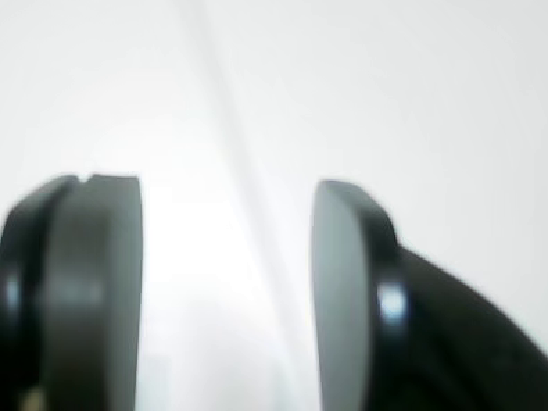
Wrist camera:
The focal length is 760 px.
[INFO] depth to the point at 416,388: 84mm
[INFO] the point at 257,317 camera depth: 197mm
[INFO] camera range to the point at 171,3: 213mm
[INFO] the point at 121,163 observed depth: 202mm
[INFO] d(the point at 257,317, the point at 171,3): 88mm
